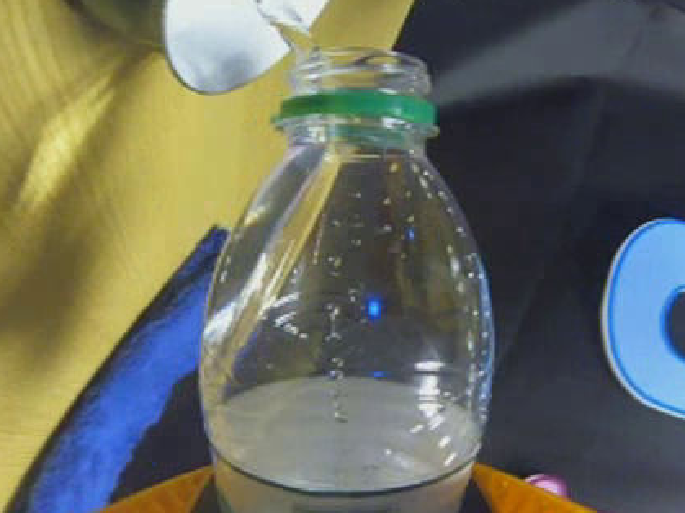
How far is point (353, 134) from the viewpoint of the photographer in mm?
104

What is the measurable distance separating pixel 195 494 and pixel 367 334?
0.229 feet

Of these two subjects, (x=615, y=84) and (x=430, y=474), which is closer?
(x=430, y=474)

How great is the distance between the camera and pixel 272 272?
10.0 centimetres

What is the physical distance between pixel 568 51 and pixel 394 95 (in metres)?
0.675

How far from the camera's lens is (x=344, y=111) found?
102 millimetres

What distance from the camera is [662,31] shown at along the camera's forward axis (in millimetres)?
632

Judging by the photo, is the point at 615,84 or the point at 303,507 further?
the point at 615,84

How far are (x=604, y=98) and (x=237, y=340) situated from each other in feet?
2.267

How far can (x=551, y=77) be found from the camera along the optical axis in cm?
63.9

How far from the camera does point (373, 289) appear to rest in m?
0.097

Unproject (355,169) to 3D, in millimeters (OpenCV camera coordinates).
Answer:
(3, -19, 103)

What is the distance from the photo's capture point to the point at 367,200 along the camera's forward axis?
10.1cm

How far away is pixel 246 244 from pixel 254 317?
0.66 inches

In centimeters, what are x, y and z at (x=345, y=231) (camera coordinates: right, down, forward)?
(0.1, -0.6, 9.9)

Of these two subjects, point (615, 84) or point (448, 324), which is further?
point (615, 84)

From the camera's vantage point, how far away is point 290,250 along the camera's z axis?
100 millimetres

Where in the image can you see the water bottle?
(344,365)
